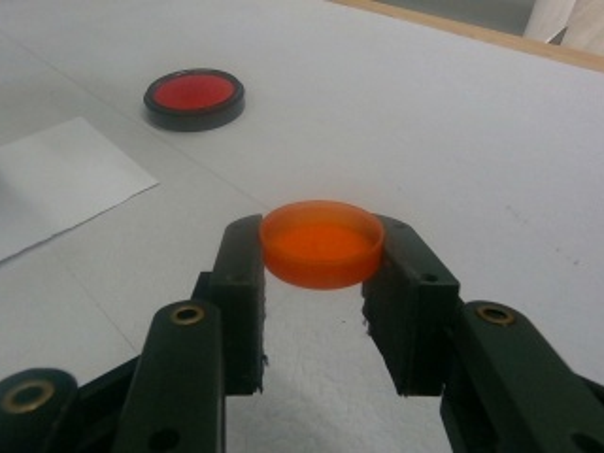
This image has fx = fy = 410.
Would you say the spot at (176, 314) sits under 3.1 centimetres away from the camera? No
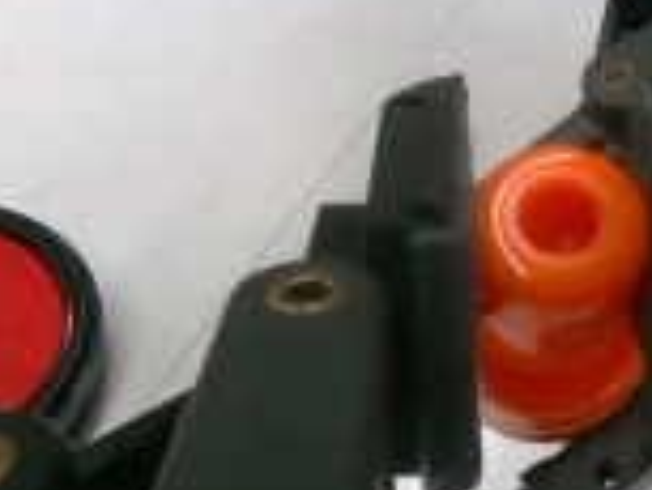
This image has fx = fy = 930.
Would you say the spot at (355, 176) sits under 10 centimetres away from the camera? No
